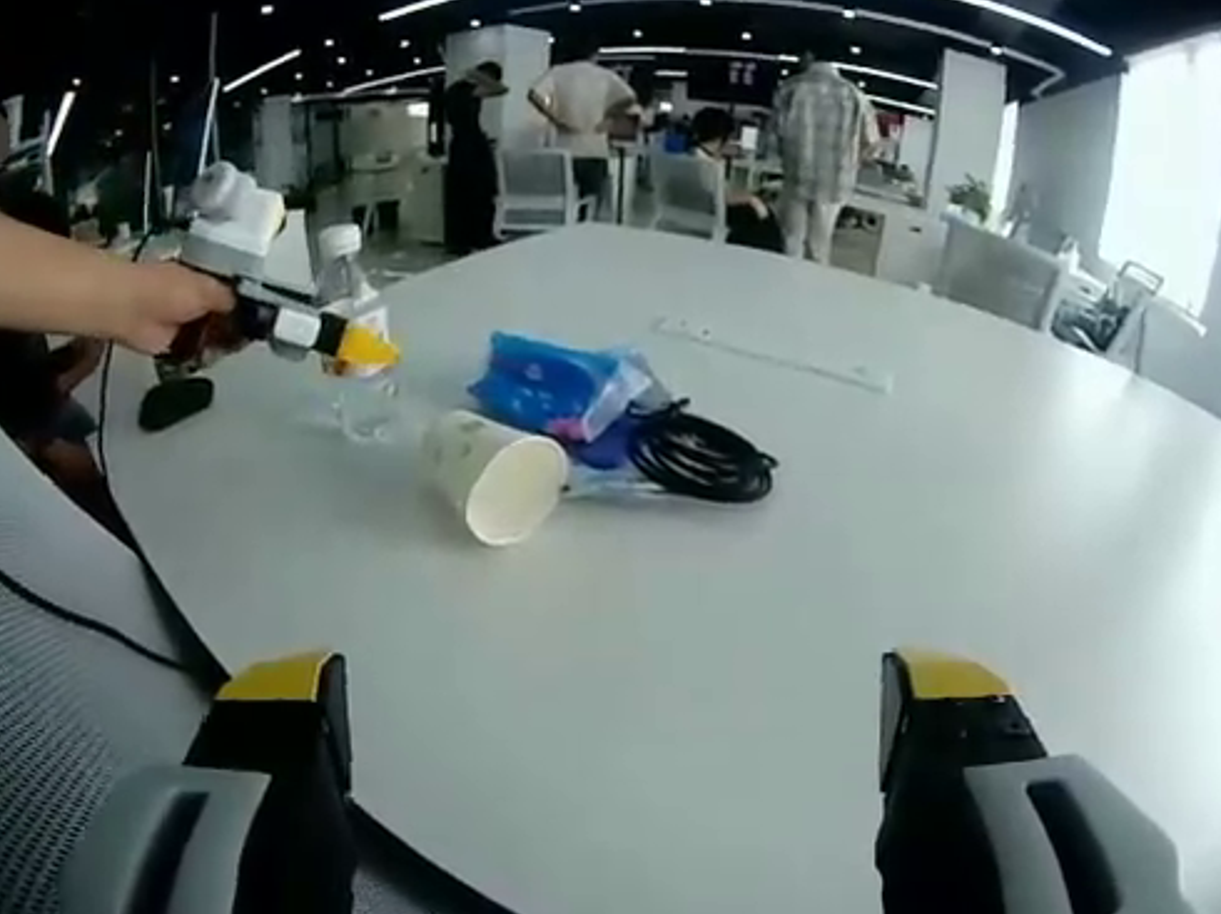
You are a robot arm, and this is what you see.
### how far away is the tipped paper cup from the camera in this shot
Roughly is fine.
12 inches.

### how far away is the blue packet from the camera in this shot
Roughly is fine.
17 inches.

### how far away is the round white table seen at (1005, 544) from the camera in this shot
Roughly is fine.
13 inches.

